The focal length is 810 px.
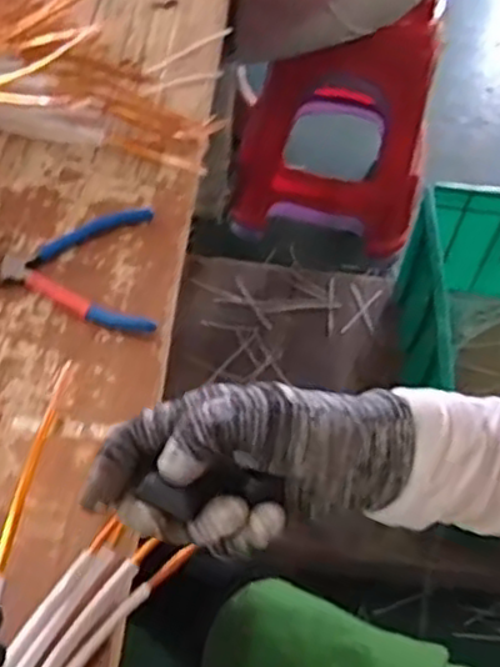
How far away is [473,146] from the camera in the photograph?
220.4 cm

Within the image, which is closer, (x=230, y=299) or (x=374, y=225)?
(x=230, y=299)

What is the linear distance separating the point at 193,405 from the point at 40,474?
0.192 m

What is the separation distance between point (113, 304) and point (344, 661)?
1.146 ft

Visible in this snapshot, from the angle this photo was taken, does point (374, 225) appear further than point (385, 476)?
Yes

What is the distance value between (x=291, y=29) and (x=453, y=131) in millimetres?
923

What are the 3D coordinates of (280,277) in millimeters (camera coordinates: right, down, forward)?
(54, -101, 1498)

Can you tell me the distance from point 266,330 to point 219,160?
16.15 inches

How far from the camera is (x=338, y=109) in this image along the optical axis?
6.254ft

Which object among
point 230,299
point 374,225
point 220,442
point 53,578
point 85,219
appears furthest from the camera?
point 374,225

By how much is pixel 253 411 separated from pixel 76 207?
398 mm

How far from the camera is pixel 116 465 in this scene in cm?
37.8

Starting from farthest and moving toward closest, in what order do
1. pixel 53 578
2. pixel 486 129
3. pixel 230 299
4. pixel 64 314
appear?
pixel 486 129, pixel 230 299, pixel 64 314, pixel 53 578

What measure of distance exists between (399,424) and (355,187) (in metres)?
1.362

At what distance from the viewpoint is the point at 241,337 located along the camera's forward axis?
4.583 feet

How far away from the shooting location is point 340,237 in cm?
172.7

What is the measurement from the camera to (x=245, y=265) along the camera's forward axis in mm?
1492

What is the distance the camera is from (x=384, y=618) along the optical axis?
49.10 inches

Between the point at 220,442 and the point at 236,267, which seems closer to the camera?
the point at 220,442

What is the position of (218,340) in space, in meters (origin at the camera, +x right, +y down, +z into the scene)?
(-0.056, 0.012, 1.382)

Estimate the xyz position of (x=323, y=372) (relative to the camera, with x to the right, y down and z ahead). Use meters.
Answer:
(0.127, 0.070, 1.430)

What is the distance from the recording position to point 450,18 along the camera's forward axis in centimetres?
245.7

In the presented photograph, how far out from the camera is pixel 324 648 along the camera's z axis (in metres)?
0.675
